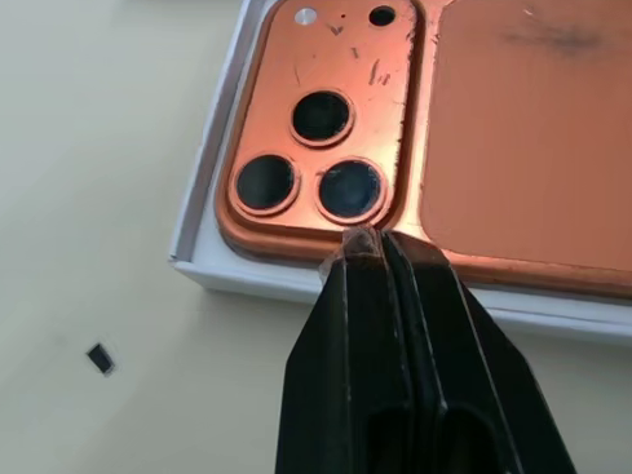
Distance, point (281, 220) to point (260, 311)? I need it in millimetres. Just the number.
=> 26
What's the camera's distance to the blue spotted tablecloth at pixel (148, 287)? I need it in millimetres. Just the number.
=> No blue spotted tablecloth in view
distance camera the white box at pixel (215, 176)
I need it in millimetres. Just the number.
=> 129
